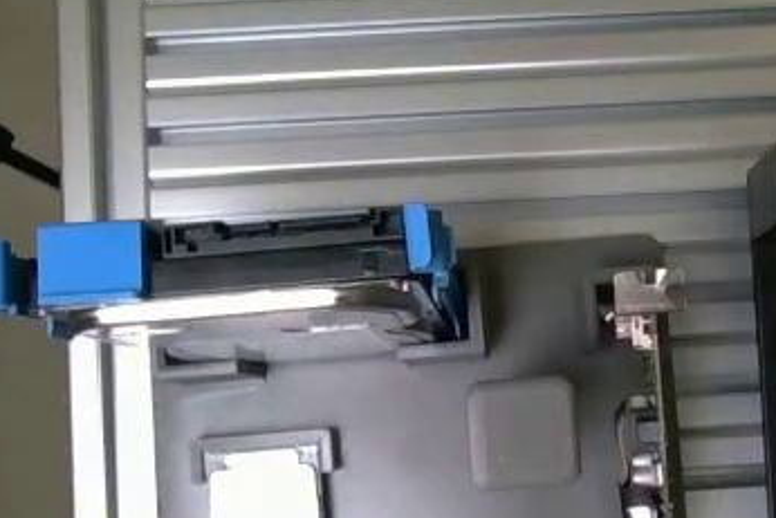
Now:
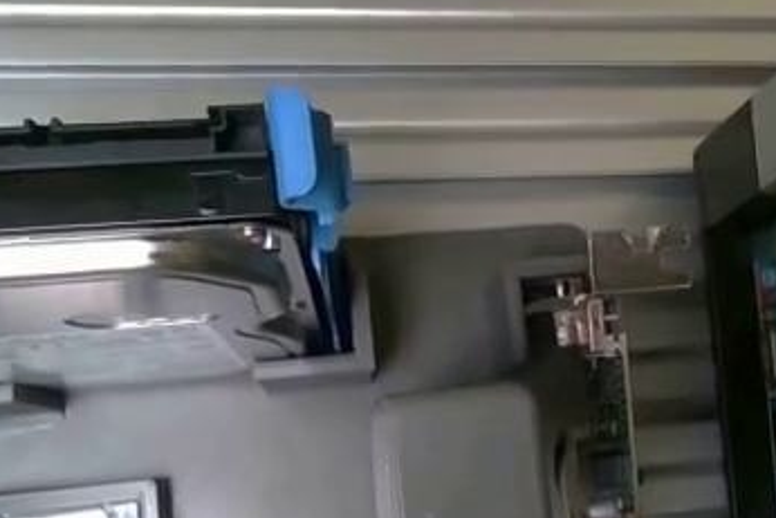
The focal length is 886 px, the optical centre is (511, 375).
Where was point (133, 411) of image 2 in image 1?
[314, 378]
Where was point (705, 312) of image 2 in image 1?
[752, 305]
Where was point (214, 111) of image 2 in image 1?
[372, 210]
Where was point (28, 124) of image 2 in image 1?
[267, 222]
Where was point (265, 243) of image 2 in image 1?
[403, 288]
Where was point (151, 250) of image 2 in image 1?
[335, 295]
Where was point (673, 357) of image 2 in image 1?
[727, 341]
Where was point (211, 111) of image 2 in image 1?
[371, 210]
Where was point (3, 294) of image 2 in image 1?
[250, 318]
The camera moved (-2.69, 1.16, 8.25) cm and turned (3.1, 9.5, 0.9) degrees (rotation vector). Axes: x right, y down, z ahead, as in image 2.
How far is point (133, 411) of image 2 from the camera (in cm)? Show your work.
In image 1: (314, 378)
Lens distortion: small
Corrected for the turn = (314, 378) rotated by (-3.1, -9.5, -0.9) degrees = (152, 432)
Parallax in y = 432 − 411 = 21 px
Pixels from centre = 432 − 375 = 57 px
Depth = (focal length × move down − pixels from centre × move ahead) / parallax = (886 × 1.16 − 57 × 8.25) / 21 = (1027.76 − 470.25) / 21 = 557.51 / 21 = 26.5 cm
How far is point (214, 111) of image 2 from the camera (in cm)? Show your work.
In image 1: (372, 210)
Lens distortion: small
Corrected for the turn = (372, 210) rotated by (-3.1, -9.5, -0.9) degrees = (216, 257)
Parallax in y = 257 − 111 = 146 px
Pixels from centre = 257 − 375 = -118 px
Depth = (focal length × move down − pixels from centre × move ahead) / parallax = (886 × 1.16 − (-118) × 8.25) / 146 = (1027.76 − (-973.5)) / 146 = 2001.26 / 146 = 13.7 cm
